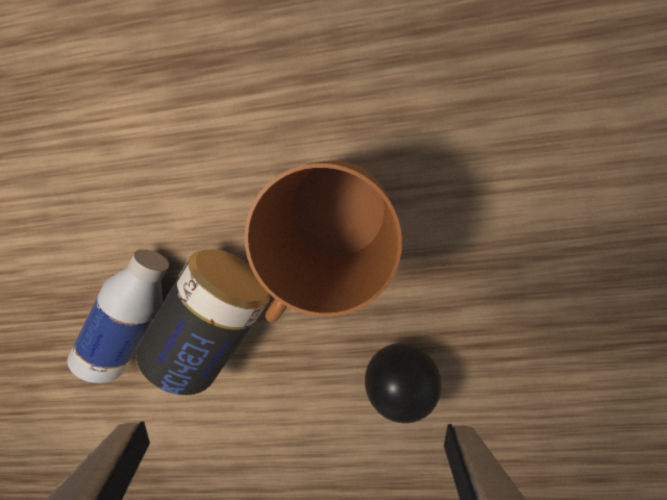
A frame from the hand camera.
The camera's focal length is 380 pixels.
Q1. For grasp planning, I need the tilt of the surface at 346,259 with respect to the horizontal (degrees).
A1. 85°

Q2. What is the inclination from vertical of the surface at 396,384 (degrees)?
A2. 56°

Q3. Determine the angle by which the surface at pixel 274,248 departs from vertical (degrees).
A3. 3°

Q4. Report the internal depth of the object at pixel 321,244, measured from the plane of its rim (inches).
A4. 4.1 inches

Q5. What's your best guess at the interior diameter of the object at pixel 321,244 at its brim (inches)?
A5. 3.5 inches

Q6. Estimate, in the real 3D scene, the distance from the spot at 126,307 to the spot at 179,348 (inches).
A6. 2.6 inches

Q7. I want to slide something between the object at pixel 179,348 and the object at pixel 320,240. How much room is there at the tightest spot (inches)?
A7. 0.4 inches

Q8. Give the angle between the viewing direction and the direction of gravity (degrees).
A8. 18°

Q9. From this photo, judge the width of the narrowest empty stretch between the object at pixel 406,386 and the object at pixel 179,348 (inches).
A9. 4.1 inches

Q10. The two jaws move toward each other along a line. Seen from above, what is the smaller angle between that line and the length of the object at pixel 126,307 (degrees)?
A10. 57°

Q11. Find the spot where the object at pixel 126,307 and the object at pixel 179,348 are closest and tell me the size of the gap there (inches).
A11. 0.2 inches

